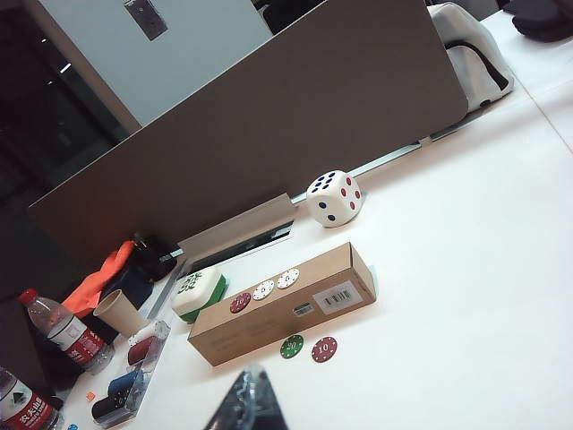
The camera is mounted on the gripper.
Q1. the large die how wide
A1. Around 108 mm

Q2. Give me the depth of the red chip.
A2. Around 623 mm

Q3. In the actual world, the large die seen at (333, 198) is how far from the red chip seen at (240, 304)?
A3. Around 260 mm

